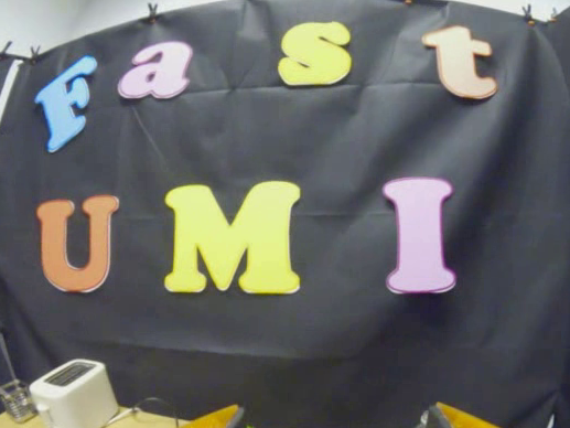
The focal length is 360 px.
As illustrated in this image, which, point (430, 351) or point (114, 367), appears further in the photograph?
point (114, 367)

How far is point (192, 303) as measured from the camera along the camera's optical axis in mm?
849

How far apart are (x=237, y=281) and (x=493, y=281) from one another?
0.634 meters

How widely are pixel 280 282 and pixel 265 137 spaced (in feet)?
1.352

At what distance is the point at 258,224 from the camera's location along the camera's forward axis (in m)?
0.853

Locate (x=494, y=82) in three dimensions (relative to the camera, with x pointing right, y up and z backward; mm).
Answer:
(530, 434, -771)

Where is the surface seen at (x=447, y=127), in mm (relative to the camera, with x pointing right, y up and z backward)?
(389, 261, -794)

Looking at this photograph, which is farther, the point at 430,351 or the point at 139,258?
the point at 139,258

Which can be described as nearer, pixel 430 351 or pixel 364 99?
pixel 430 351

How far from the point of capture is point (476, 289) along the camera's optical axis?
73.9cm

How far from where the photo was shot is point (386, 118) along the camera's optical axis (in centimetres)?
82.1

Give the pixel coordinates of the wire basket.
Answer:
[14, 399]

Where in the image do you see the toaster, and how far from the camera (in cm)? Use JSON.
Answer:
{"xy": [74, 396], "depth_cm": 59.6}

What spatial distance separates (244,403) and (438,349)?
1.749 ft

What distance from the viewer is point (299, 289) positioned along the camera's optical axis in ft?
2.685

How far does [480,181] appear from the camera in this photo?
0.747 m

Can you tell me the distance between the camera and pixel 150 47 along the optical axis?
0.970 metres

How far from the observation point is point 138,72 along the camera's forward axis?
94.9 centimetres

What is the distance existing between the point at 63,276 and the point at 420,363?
1030 mm
